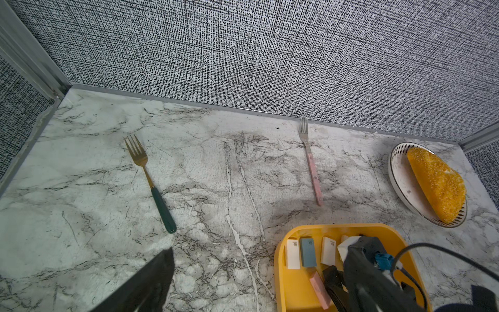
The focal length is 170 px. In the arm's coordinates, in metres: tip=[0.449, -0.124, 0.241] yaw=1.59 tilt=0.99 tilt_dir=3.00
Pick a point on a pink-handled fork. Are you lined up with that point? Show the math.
Pink-handled fork: at (304, 122)
Going straight down, the gripper lands at: (223, 261)
Error right in the picture ≈ 0.184 m
Error up in the picture ≈ 0.296 m
Picture right, in the arm's axes = (cos(yaw), sin(yaw)) = (cos(1.59), sin(1.59)) = (-0.019, 1.000)
Picture up, in the arm's axes = (-sin(yaw), cos(yaw)) = (-1.000, -0.019)
Move = error right * picture right + error up * picture up = 0.184 * (-0.019, 1.000) + 0.296 * (-1.000, -0.019) = (-0.299, 0.178) m
Goal = tip + move = (0.449, -0.124) + (-0.299, 0.178) = (0.150, 0.054) m
Distance to move = sqrt((-0.299)^2 + 0.178^2) = 0.348 m
Lined up (within 0.02 m)? 0.348 >= 0.02, so no
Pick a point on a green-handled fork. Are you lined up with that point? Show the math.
Green-handled fork: at (137, 153)
Going straight down, the gripper lands at: (223, 261)
Error right in the picture ≈ -0.176 m
Error up in the picture ≈ 0.169 m
Picture right, in the arm's axes = (cos(yaw), sin(yaw)) = (cos(1.59), sin(1.59)) = (-0.019, 1.000)
Picture up, in the arm's axes = (-sin(yaw), cos(yaw)) = (-1.000, -0.019)
Move = error right * picture right + error up * picture up = -0.176 * (-0.019, 1.000) + 0.169 * (-1.000, -0.019) = (-0.166, -0.179) m
Goal = tip + move = (0.449, -0.124) + (-0.166, -0.179) = (0.283, -0.303) m
Distance to move = sqrt((-0.166)^2 + (-0.179)^2) = 0.244 m
Lined up (within 0.02 m)? 0.244 >= 0.02, so no
